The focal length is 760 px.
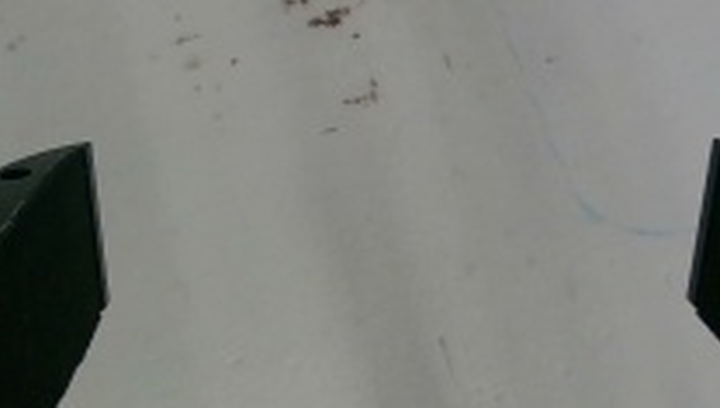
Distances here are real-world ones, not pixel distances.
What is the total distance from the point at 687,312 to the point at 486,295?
0.233ft

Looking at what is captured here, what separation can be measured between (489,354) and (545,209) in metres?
0.06

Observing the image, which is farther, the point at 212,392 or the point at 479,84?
the point at 479,84

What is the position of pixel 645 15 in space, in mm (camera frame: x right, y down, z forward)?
(110, -73, 291)

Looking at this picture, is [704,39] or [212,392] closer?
[212,392]

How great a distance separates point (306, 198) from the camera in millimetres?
272

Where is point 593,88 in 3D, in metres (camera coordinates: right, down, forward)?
(0.087, -0.044, 0.285)

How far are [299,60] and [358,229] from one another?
67 millimetres

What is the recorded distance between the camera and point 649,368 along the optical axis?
27.2 centimetres

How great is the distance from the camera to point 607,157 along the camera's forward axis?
0.28 m

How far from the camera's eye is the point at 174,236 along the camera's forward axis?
10.51 inches

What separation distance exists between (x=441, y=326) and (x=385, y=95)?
0.282 ft

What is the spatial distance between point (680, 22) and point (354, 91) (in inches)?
5.09

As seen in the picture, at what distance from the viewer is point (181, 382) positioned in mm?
260

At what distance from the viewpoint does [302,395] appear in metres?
0.26

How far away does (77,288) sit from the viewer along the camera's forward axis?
94 mm

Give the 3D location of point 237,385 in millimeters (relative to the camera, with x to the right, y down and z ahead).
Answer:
(-42, 62, 261)

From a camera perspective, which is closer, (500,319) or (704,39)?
(500,319)

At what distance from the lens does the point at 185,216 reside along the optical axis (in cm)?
26.8

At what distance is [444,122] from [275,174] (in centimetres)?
6.5

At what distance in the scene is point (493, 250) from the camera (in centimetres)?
27.4
